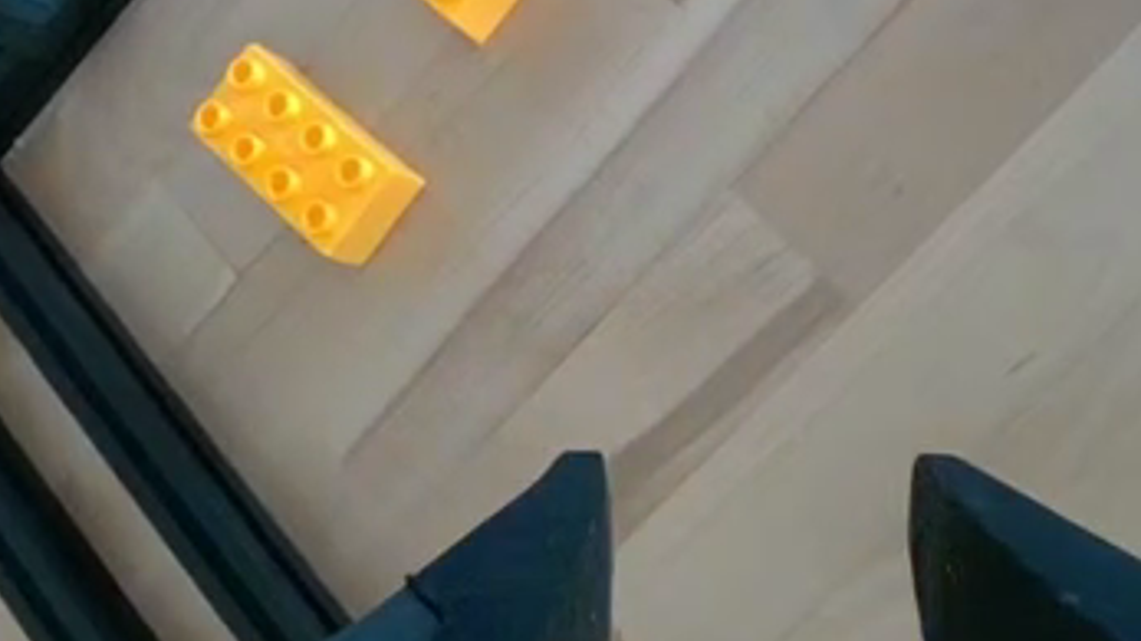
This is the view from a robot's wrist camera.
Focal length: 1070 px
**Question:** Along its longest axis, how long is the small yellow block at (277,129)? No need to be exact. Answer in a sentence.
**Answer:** The real-world length of the small yellow block at (277,129) comes to approximately 66 mm.

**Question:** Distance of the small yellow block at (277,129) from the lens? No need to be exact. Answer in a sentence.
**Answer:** As far as I can tell, the small yellow block at (277,129) is 304 mm from the camera.

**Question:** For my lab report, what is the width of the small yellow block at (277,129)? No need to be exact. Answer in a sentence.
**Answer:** The width across the small yellow block at (277,129) works out to 32 mm.

